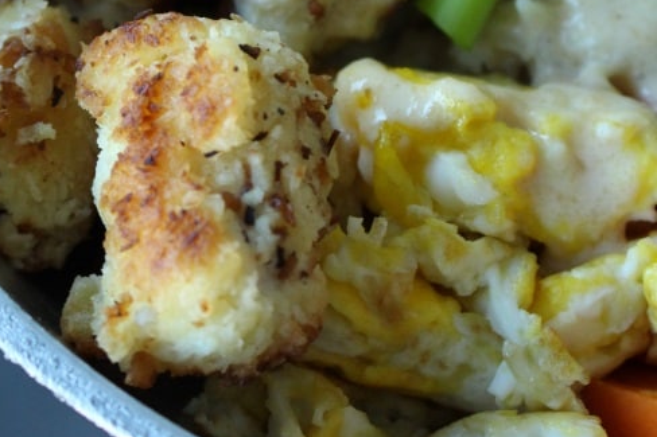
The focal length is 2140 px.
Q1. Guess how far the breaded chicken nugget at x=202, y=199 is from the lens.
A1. From the lens, the breaded chicken nugget at x=202, y=199 is about 9.9 in away.

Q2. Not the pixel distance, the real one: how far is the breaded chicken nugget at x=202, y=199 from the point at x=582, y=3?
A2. The direct distance between the breaded chicken nugget at x=202, y=199 and the point at x=582, y=3 works out to 3.0 in.

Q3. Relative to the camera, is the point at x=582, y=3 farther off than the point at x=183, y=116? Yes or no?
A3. yes

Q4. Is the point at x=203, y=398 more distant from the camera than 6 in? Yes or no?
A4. yes

